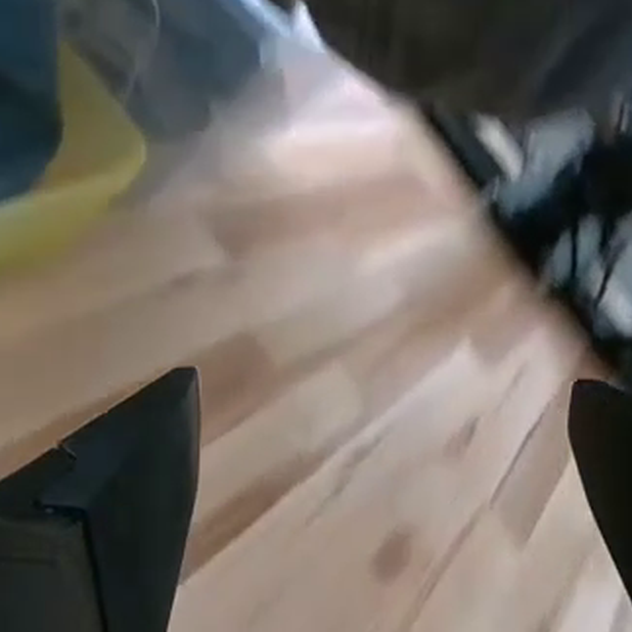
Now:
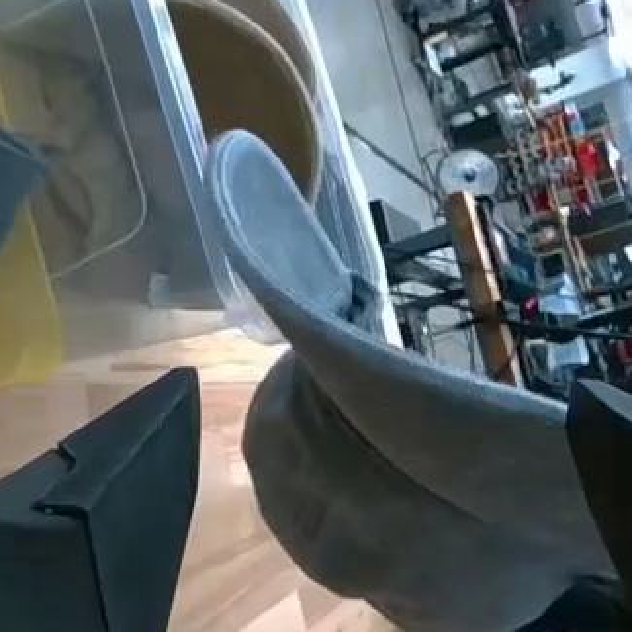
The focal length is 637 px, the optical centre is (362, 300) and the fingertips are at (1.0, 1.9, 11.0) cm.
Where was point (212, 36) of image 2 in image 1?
out of view
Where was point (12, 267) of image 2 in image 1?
[80, 100]
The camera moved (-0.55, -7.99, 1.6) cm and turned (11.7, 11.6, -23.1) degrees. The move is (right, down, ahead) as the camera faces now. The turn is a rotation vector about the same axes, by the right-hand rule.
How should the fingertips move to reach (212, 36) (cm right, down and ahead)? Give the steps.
Match in image 1: out of view, so can't triangulate
Estimated depth ≈ 28.2 cm
Right of the camera = (x − centre x) × depth / focal length = (212 − 362) × 28.2 / 637 = -6.6 cm
Down from the camera = (y − centre y) × depth / focal length = (36 − 300) × 28.2 / 637 = -11.7 cm
From the fingertips = (right, down, depth) − fingertips = (-6.6, -11.7, 28.2) − (1.0, 1.9, 11.0) = (-7.6, -13.6, 17.2) cm
Between the fingers? no
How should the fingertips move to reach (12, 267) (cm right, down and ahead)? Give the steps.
Match in image 1: (80, 100)
Lens distortion: small
Without the rotation = (80, 100) rotated by (-11.7, -11.6, 23.1) degrees = (20, 98)
Shift in y = 98 − 267 = -169 px
Pixels from centre = 98 − 300 = -202 px
Depth = (focal length × move down − pixels from centre × move ahead) / shift = (637 × (-7.99) − (-202) × 1.6) / (-169) = (-5089.63 − (-323.2)) / (-169) = -4766.43 / (-169) = 28.2 cm
Right of the camera = (x − centre x) × depth / focal length = (12 − 362) × 28.2 / 637 = -15.5 cm
Down from the camera = (y − centre y) × depth / focal length = (267 − 300) × 28.2 / 637 = -1.5 cm
From the fingertips = (right, down, depth) − fingertips = (-15.5, -1.5, 28.2) − (1.0, 1.9, 11.0) = (-16.5, -3.4, 17.2) cm
Between the fingers? no
